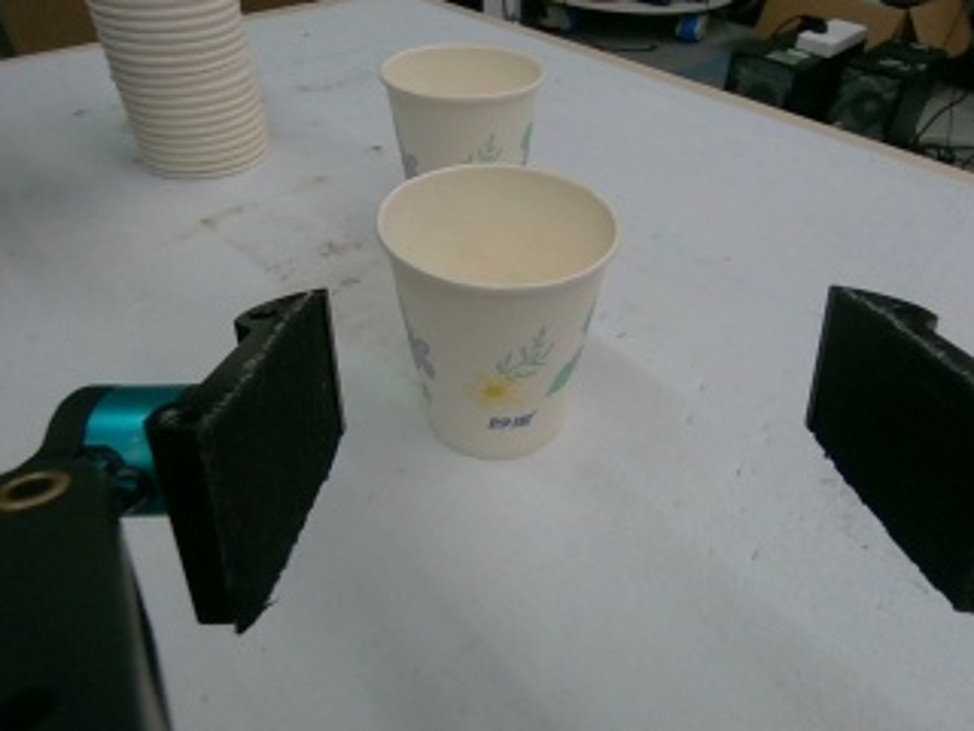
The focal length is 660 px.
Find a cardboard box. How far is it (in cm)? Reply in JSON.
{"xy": [929, 28], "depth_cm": 215.9}
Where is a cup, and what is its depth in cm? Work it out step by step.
Pixel: (497, 236)
Endpoints: (481, 166), (550, 437)
Apparent span = √((550 - 481)² + (437 - 166)²) = 280 px
Real span ≈ 9.6 cm
Distance = focal length · real span / apparent span = 660 · 9.6 / 280 = 22.6 cm
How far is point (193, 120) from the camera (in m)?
0.357
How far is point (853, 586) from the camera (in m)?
0.199
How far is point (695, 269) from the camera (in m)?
0.323
